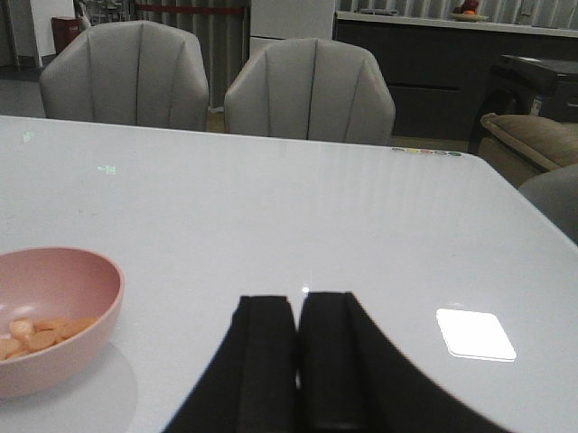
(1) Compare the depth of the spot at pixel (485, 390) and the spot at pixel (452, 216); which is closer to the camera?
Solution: the spot at pixel (485, 390)
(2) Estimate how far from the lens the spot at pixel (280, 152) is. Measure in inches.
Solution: around 32.5 inches
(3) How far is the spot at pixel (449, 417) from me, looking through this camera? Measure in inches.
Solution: around 2.7 inches
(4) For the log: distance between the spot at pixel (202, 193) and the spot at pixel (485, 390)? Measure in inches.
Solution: around 16.9 inches
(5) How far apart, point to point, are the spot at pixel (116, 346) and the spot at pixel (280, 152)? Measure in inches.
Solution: around 21.0 inches
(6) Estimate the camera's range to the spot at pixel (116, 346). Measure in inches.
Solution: around 13.8 inches
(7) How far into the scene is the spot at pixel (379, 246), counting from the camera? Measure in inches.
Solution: around 20.8 inches
